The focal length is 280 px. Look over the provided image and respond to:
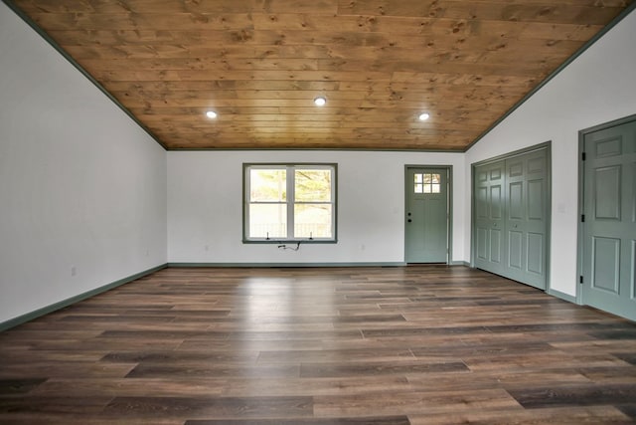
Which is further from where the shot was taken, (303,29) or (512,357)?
(303,29)

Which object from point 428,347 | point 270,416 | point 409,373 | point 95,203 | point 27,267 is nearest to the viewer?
point 270,416

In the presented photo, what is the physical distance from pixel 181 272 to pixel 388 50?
4.89 meters

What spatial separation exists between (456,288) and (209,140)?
497cm

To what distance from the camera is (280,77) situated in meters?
3.67

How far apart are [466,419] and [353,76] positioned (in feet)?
12.0

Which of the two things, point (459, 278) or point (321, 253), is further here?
point (321, 253)

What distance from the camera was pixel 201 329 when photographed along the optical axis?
104 inches

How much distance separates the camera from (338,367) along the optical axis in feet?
6.59

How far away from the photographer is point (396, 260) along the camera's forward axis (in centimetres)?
564

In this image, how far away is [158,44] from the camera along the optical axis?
10.5 feet

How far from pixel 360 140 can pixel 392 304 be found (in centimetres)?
315

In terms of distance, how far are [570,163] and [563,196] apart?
1.39 ft

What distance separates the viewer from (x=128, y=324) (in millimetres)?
2768

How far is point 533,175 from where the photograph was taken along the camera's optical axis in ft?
13.5

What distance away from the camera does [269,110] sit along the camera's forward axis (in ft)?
14.3

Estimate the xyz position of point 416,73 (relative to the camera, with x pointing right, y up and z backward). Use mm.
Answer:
(1291, 1816, -3611)

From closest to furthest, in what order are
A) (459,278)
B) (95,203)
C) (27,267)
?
1. (27,267)
2. (95,203)
3. (459,278)

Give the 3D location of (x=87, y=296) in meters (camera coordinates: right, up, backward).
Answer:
(-3.00, -1.09, -3.60)

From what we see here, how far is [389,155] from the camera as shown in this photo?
18.5 ft

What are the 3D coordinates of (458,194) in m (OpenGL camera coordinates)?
(2.89, 0.37, -5.69)

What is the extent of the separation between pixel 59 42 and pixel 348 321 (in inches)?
177

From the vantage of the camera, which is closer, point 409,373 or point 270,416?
point 270,416
